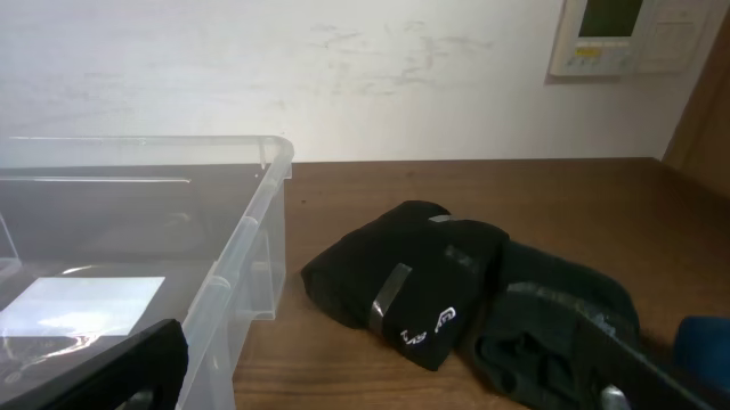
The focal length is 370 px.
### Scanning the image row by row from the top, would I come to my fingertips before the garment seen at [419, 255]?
No.

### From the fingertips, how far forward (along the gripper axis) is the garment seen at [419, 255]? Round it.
20 cm forward.

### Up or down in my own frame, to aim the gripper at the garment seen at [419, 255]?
Move the gripper down.

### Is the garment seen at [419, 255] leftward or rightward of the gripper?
For the garment seen at [419, 255], it's right.

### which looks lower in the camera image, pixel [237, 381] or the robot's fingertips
In the camera image, pixel [237, 381] appears lower than the robot's fingertips.

